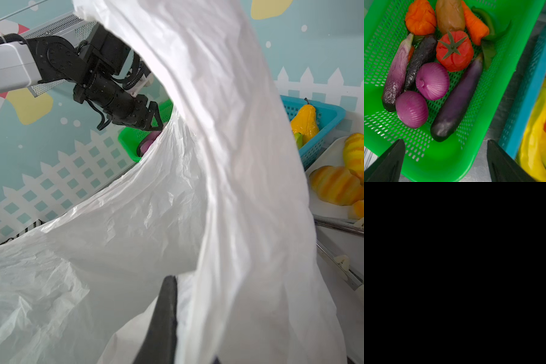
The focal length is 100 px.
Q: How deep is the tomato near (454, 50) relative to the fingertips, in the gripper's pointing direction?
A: 13.3 centimetres
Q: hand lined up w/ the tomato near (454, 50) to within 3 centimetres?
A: nope
